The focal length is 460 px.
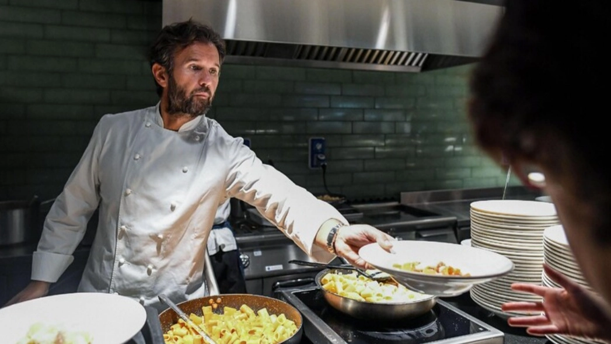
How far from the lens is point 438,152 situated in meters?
4.47

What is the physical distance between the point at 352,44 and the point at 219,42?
1262mm

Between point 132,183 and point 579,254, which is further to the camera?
point 132,183

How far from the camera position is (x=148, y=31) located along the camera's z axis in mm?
3385

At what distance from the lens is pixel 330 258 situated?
5.74 ft

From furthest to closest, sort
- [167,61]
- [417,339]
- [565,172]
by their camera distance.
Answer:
[167,61] > [417,339] > [565,172]

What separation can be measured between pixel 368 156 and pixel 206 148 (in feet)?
7.96

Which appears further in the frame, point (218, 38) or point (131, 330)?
point (218, 38)

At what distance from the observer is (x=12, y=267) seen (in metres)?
2.47

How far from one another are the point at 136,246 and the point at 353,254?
90cm

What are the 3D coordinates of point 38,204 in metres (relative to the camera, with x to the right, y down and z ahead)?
(-1.58, 0.19, 2.72)

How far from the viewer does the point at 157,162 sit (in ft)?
6.20

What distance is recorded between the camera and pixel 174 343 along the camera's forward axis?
3.99 ft

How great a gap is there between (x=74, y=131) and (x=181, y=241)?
1876mm

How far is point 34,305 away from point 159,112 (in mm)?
1030

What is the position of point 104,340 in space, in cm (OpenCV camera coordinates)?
(-46, 39, 105)

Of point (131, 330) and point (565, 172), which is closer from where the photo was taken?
point (565, 172)

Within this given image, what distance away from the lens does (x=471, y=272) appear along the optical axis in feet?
3.72

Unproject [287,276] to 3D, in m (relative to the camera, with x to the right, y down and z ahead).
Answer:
(-0.12, 0.67, 2.92)

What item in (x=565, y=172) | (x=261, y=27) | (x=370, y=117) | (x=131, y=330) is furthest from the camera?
(x=370, y=117)

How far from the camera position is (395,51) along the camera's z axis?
353cm

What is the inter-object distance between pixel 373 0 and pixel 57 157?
2442 millimetres

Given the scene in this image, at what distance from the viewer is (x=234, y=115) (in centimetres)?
367
